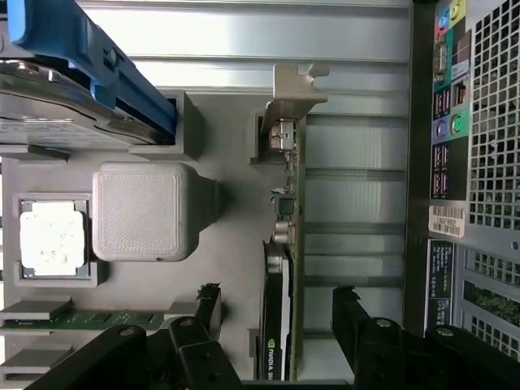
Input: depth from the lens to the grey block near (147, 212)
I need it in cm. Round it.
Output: 9cm
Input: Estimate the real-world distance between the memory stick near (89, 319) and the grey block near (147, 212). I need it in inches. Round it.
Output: 7in
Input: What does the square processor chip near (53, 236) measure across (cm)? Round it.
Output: 4cm
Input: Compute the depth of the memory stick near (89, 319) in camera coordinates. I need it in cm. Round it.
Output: 21cm
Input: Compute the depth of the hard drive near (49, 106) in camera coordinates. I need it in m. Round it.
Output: 0.11m
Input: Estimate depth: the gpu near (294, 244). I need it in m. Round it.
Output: 0.15m
